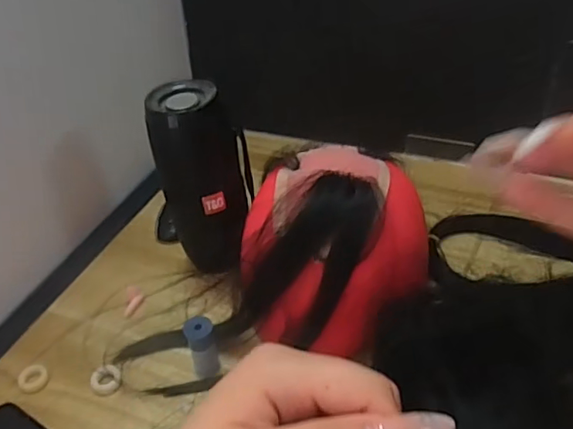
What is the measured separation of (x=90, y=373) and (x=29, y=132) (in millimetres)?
246

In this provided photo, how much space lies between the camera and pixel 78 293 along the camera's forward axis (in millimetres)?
517

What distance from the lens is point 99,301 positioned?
0.508m

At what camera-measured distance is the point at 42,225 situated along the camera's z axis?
21.01 inches

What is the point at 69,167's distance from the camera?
0.564 meters

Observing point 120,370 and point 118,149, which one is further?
point 118,149

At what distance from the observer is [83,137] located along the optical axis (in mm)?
578

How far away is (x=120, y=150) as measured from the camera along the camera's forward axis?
60.8 cm

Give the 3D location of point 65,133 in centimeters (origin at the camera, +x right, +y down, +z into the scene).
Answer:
(-23.0, -8.5, 56.2)

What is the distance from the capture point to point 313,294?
40.0 centimetres

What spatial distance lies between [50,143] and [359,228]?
0.338 metres

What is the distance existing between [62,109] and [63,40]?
72mm

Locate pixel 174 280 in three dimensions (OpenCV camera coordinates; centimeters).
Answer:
(-10.8, 6.4, 52.1)

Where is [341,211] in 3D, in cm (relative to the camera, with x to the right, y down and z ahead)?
(4.1, -0.2, 40.2)

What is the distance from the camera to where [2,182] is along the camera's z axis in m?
0.501

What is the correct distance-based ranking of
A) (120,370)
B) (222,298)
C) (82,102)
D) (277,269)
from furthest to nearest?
(82,102)
(222,298)
(120,370)
(277,269)

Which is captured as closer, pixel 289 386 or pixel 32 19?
pixel 289 386

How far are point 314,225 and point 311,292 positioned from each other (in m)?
0.049

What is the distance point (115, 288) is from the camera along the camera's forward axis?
1.705 feet

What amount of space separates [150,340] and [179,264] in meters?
0.095

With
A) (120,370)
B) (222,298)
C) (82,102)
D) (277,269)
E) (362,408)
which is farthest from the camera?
(82,102)

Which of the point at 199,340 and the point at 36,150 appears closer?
the point at 199,340

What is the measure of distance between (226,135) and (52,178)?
200 mm
